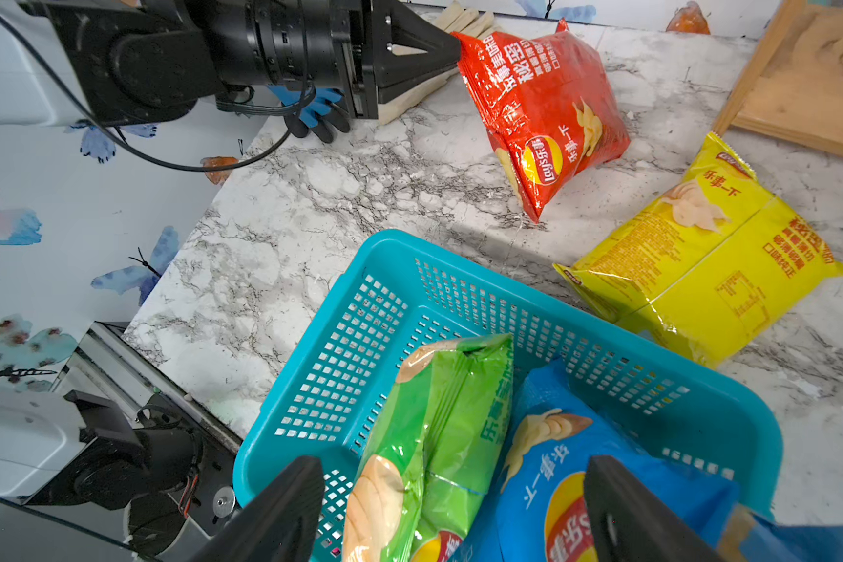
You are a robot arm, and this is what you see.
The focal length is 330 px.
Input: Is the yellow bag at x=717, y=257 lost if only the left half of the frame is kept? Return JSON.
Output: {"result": "yes"}
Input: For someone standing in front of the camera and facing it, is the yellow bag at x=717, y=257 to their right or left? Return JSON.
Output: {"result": "left"}
